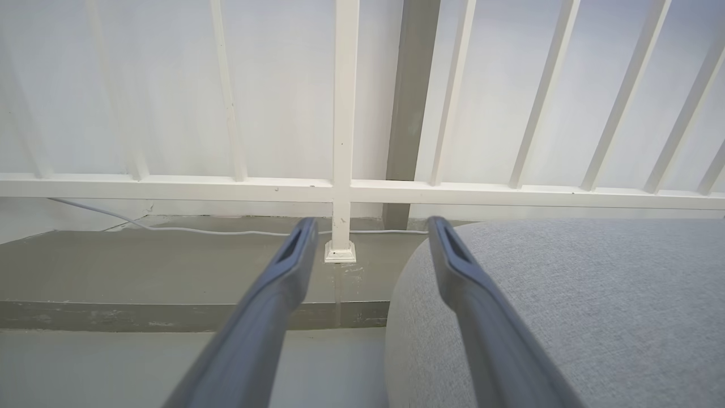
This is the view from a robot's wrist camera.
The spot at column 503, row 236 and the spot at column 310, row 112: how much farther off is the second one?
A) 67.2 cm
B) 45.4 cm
B
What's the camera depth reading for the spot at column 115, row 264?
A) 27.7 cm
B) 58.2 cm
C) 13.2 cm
B
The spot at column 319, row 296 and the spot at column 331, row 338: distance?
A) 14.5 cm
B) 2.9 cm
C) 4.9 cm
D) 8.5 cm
D
